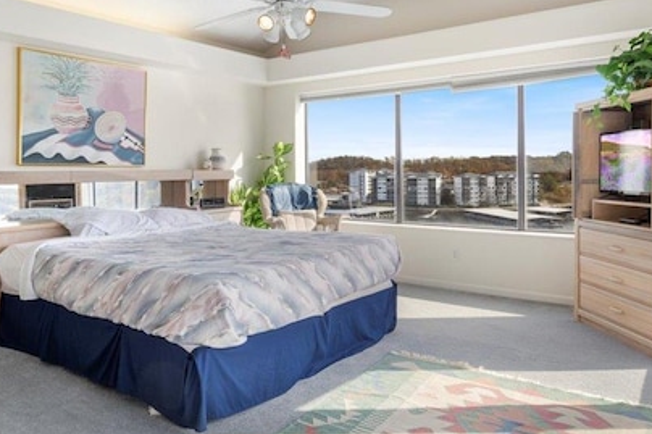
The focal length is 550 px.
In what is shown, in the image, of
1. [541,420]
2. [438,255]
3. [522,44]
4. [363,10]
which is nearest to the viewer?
[541,420]

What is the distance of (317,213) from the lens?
628 centimetres

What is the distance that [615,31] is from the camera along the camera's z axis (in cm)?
487

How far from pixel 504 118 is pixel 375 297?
9.40 feet

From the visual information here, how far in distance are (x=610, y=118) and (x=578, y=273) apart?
1.32 meters

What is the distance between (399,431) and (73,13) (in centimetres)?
423

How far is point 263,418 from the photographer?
2.85 meters

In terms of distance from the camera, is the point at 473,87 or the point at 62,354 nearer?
the point at 62,354

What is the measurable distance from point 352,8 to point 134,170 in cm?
297

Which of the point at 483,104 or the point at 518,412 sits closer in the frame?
the point at 518,412

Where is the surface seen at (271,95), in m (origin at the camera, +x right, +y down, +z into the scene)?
(-0.74, -1.64, 7.31)

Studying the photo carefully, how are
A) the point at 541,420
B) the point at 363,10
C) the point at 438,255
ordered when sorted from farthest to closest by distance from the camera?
the point at 438,255 → the point at 363,10 → the point at 541,420

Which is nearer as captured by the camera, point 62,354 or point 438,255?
point 62,354

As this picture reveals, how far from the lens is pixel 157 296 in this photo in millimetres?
2833

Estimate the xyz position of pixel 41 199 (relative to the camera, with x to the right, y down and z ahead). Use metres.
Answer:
(-2.52, -0.15, 4.59)

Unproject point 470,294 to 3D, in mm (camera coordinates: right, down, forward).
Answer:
(1457, 787, 5923)

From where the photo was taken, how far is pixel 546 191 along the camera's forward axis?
5.85 meters

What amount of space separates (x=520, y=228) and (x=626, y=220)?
142cm

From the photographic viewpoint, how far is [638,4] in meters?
4.75

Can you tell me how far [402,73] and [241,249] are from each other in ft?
11.0

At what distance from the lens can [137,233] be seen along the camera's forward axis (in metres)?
4.46

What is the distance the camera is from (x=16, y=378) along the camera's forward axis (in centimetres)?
323

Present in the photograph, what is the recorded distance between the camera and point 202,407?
103 inches
